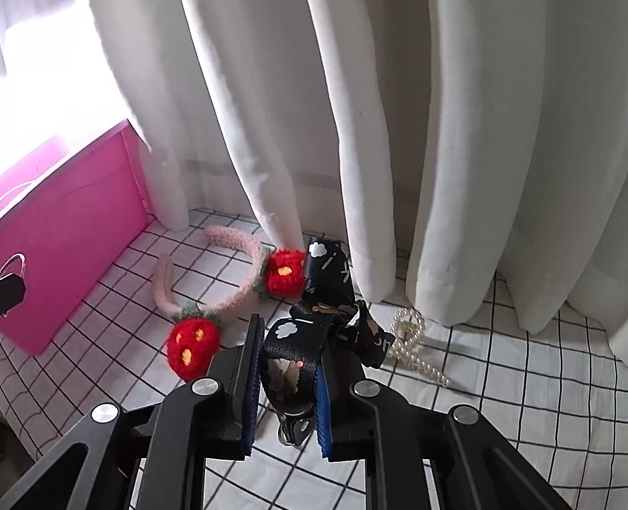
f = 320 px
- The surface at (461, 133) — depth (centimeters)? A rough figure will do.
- Around 18 centimeters
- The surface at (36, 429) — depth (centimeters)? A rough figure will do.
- Around 23 centimeters
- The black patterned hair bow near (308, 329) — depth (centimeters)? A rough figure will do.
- Around 11 centimeters
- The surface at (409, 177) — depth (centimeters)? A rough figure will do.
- Around 32 centimeters
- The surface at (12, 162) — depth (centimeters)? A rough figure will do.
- Around 36 centimeters
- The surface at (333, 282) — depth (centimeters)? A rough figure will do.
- Around 15 centimeters
